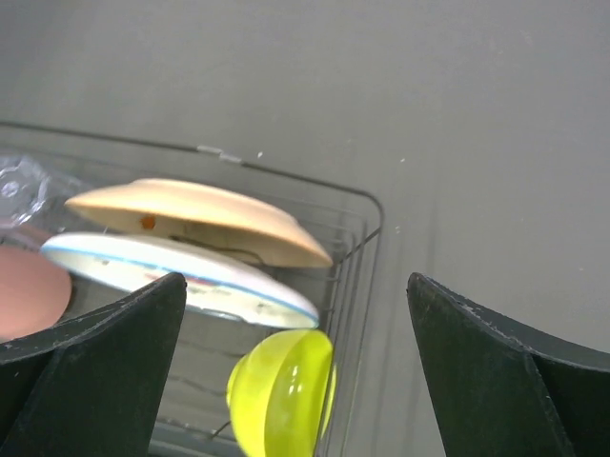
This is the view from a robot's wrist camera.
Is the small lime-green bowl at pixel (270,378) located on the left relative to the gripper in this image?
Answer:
Yes
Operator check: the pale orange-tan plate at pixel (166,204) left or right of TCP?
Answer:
left
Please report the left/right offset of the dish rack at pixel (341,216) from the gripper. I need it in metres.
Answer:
0.046 to the right
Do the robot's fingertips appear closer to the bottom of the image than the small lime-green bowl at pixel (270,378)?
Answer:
No
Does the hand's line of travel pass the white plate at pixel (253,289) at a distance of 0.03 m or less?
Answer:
No
